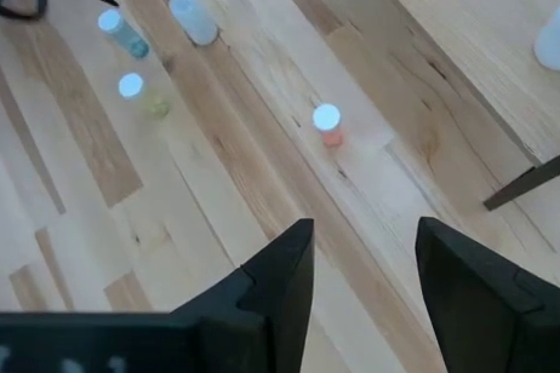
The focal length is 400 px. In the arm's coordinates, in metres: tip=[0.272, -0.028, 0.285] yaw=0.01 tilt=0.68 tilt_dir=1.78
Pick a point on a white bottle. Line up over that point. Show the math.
White bottle: pixel (188, 10)
Where the gripper would land: (385, 276)
Error right in the image ≈ -0.197 m
Error up in the image ≈ 0.272 m
Image right, in the arm's axes = (cos(yaw), sin(yaw)) = (cos(0.01), sin(0.01)) = (1.000, 0.010)
Image up, in the arm's axes = (-sin(yaw), cos(yaw)) = (-0.010, 1.000)
Move = error right × image right + error up × image up = -0.197 × (1.000, 0.010) + 0.272 × (-0.010, 1.000) = (-0.200, 0.270) m
New position = tip + move = (0.272, -0.028) + (-0.200, 0.270) = (0.072, 0.242) m
Length of the move = √((-0.200)² + 0.270²) = 0.336 m
Lined up before moving (within 0.02 m)? 0.336 ≥ 0.02, so no
